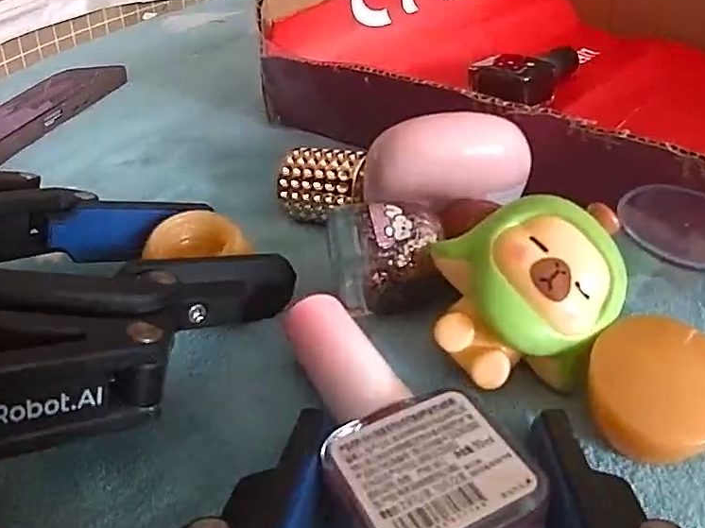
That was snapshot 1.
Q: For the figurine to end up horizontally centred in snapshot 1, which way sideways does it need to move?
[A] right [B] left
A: [B]
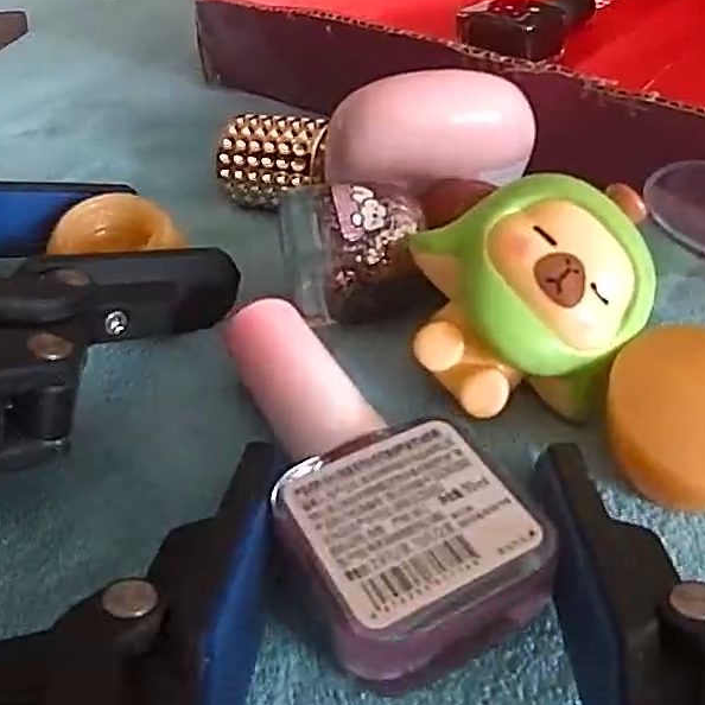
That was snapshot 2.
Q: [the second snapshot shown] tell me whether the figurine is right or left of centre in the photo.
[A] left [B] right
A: [B]
